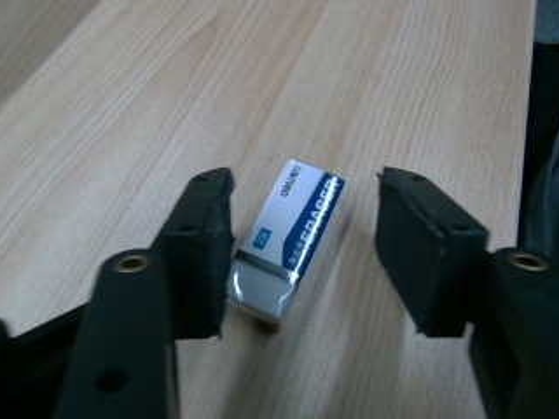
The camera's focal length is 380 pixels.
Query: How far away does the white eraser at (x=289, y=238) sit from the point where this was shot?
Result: Maybe 9.6cm.
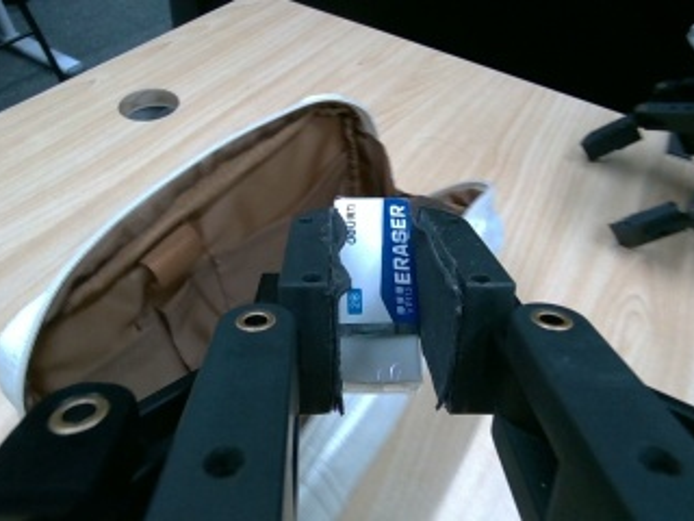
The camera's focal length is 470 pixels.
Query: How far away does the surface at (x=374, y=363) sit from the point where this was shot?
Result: Maybe 10.4cm.
